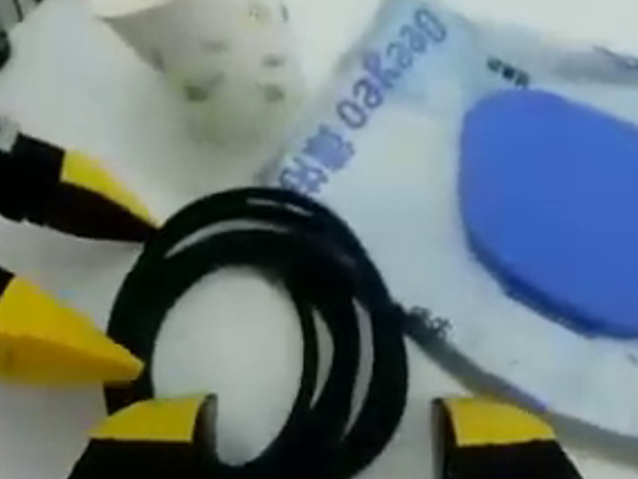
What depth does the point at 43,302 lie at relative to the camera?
11.7cm

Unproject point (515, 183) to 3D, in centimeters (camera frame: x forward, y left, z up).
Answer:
(13.8, -6.1, 1.6)

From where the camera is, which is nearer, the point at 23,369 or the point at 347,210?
the point at 23,369

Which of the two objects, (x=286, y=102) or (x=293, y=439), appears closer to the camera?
(x=293, y=439)

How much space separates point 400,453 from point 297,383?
38mm

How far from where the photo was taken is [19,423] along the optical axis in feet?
0.54

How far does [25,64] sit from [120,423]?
0.37 metres

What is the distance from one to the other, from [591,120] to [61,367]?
0.18m

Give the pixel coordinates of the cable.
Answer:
(371,347)

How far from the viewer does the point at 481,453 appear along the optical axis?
0.273 ft

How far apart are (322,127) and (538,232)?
0.08 m

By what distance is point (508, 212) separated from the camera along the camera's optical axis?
0.440 ft

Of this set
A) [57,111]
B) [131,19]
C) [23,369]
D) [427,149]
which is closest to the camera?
[23,369]

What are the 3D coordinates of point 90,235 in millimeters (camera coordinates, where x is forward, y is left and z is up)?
(177, 91, 0)

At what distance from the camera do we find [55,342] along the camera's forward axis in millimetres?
112

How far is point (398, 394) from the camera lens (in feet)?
0.40

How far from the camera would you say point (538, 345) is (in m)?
0.12

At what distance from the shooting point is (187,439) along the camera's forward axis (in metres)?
0.09
